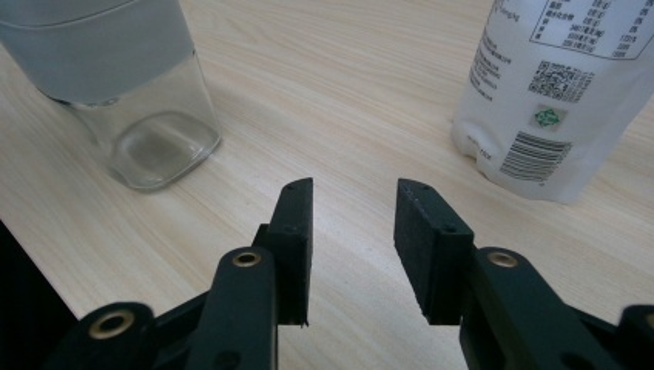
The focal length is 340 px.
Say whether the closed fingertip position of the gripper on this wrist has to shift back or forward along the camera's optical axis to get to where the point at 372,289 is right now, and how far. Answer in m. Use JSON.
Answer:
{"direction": "forward", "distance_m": 0.051}

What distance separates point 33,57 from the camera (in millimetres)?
139

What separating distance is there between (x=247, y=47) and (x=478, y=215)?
255 millimetres

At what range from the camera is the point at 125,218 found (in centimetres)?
19.2

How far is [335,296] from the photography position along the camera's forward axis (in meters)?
0.16

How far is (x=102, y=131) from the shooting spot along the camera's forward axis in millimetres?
169

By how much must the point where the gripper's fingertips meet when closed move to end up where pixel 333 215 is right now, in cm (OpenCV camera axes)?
(-0.5, 1.1, 8.0)

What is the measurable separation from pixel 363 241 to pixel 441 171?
7.3cm

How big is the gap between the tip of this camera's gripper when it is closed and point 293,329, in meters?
0.07

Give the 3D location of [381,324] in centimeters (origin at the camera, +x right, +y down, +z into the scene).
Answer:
(2.5, 6.4, 15.3)

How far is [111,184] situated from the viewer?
8.24 inches

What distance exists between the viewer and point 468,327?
2.82 inches

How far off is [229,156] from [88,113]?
83 millimetres

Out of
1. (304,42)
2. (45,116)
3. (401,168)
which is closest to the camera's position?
(401,168)

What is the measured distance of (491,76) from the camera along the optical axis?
167mm

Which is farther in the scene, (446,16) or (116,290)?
(446,16)

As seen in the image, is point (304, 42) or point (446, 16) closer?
point (304, 42)

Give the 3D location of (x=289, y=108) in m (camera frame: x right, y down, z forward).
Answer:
(-0.029, -0.058, 0.257)

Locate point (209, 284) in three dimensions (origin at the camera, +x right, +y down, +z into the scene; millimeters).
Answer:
(-58, 49, 166)

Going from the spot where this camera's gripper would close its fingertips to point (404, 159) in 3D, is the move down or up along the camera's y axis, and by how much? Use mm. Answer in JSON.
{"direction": "up", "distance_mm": 23}

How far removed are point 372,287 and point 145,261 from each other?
118 millimetres

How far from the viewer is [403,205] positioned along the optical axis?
10.1cm

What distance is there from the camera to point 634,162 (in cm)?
21.7

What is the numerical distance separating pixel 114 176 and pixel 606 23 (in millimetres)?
255

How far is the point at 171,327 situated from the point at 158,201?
15.4 centimetres

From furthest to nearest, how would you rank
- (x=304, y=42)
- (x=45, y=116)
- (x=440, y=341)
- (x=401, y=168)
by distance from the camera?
1. (x=304, y=42)
2. (x=45, y=116)
3. (x=401, y=168)
4. (x=440, y=341)

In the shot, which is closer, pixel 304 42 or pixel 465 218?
pixel 465 218
